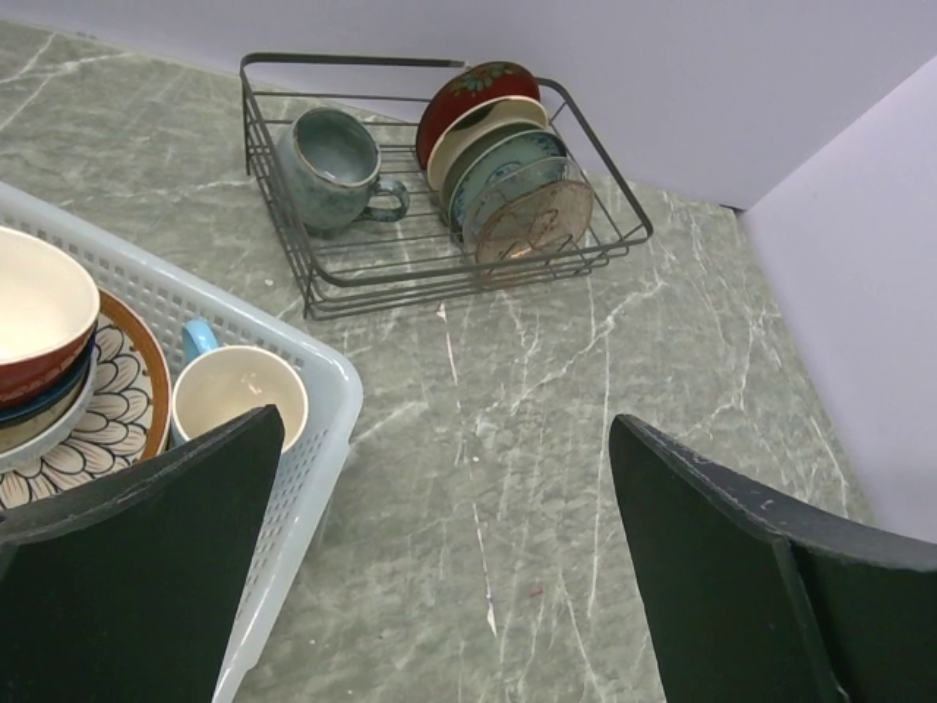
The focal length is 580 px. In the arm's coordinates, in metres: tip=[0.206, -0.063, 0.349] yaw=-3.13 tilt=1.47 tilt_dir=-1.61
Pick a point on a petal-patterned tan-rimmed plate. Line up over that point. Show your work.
Petal-patterned tan-rimmed plate: at (122, 431)
Where the gripper would land: (282, 584)
Error right in the picture ≈ -0.113 m
Error up in the picture ≈ 0.089 m
Picture right, in the arm's axes = (cos(yaw), sin(yaw)) = (cos(-3.13), sin(-3.13)) = (-1.000, -0.012)
Picture up, in the arm's axes = (-sin(yaw), cos(yaw)) = (0.012, -1.000)
Move = error right × picture right + error up × picture up = -0.113 × (-1.000, -0.012) + 0.089 × (0.012, -1.000) = (0.114, -0.088) m
Target = tip + move = (0.206, -0.063) + (0.114, -0.088) = (0.320, -0.151) m
Length of the move = √(0.114² + (-0.088)²) = 0.144 m
Already lined up (within 0.02 m)? 0.144 ≥ 0.02, so no
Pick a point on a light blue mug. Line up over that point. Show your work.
Light blue mug: at (226, 381)
Where the gripper would land: (282, 584)
Error right in the picture ≈ -0.060 m
Error up in the picture ≈ 0.130 m
Picture right, in the arm's axes = (cos(yaw), sin(yaw)) = (cos(-3.13), sin(-3.13)) = (-1.000, -0.012)
Picture up, in the arm's axes = (-sin(yaw), cos(yaw)) = (0.012, -1.000)
Move = error right × picture right + error up × picture up = -0.060 × (-1.000, -0.012) + 0.130 × (0.012, -1.000) = (0.062, -0.129) m
Target = tip + move = (0.206, -0.063) + (0.062, -0.129) = (0.268, -0.192) m
Length of the move = √(0.062² + (-0.129)²) = 0.143 m
Already lined up (within 0.02 m)? 0.143 ≥ 0.02, so no
